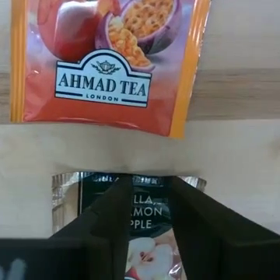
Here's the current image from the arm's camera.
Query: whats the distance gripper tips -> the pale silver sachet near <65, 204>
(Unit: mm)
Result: 37 mm away.
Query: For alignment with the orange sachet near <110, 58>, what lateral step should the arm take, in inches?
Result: It comes to 0.6 in left.
